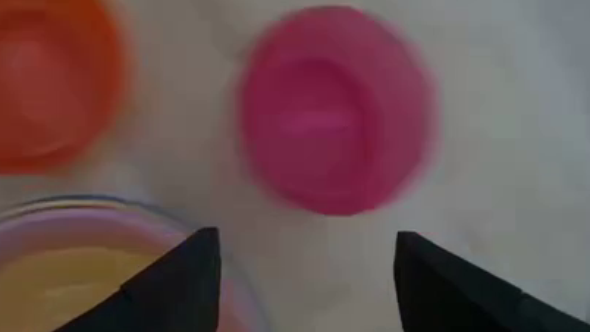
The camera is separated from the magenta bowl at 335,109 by 12.3 inches.
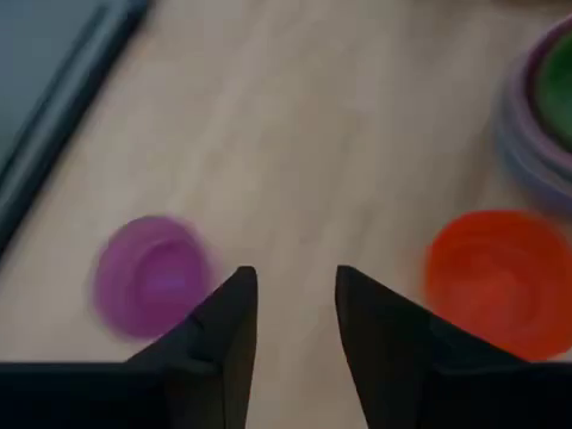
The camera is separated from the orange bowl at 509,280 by 13.4 inches.
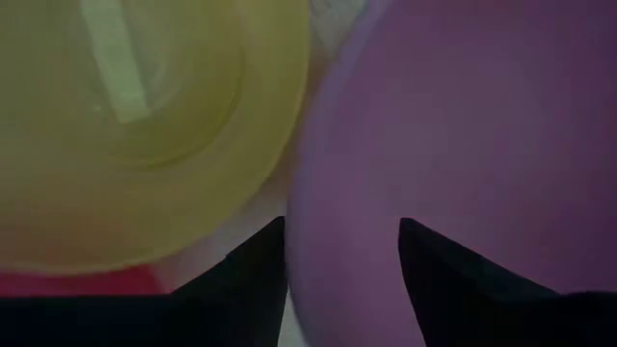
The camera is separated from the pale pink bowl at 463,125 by 5.3 inches.
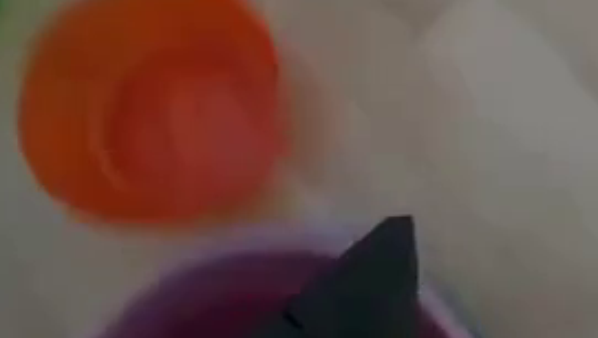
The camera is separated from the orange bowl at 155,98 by 14.7 inches.
